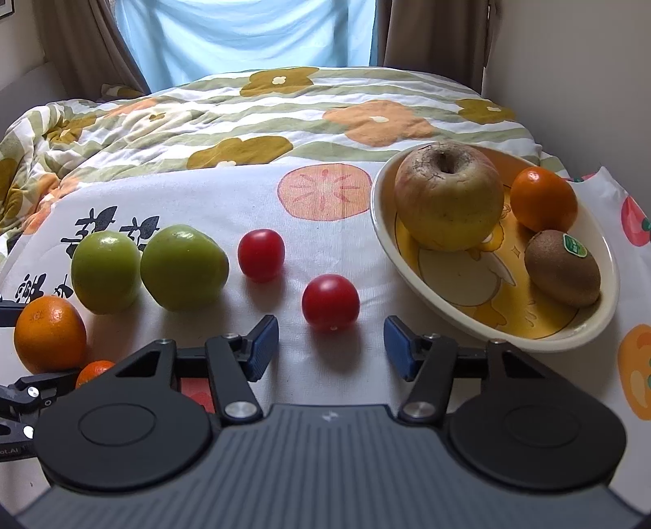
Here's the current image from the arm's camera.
<question>Compared with the red cherry tomato @ <330, 300>, which side is the bowl @ <480, 289> on in the image, left or right?</question>
<answer>Right</answer>
<question>Relative to the red cherry tomato @ <330, 300>, tell me if the kiwi is right or left in the image.</question>
<answer>Right</answer>
<question>width of the red cherry tomato @ <330, 300> more than 1.4 cm?</question>
<answer>Yep</answer>
